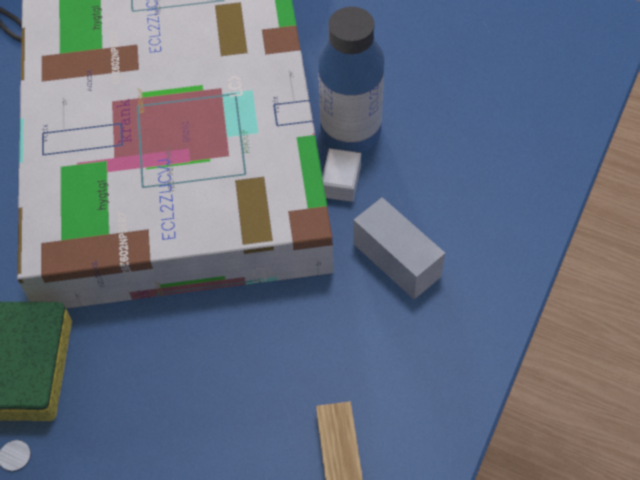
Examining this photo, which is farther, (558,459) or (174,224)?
(558,459)

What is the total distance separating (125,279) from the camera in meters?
0.671

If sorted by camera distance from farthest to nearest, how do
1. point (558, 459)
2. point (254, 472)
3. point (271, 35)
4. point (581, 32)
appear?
point (558, 459)
point (581, 32)
point (271, 35)
point (254, 472)

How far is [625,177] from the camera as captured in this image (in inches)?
61.09

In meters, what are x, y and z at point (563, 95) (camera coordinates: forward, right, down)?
(0.778, 0.185, -0.110)

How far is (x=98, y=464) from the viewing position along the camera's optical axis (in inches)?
25.03

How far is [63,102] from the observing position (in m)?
0.725

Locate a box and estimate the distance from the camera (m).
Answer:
[165,150], 0.701 m

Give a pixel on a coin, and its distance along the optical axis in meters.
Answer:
(15,455), 0.638 meters

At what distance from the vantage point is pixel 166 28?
0.759 meters

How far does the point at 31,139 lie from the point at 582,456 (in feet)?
2.924

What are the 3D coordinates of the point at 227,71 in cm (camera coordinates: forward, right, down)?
(73.6, -6.6, -12.1)

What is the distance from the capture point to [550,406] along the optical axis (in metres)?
1.364

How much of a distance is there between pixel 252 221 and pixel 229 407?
0.121m

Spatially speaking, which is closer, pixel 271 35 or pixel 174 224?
pixel 174 224

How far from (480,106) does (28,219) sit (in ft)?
1.114

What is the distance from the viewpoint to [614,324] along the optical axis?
56.07 inches

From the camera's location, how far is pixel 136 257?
0.658 meters

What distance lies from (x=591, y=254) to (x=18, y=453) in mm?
1031
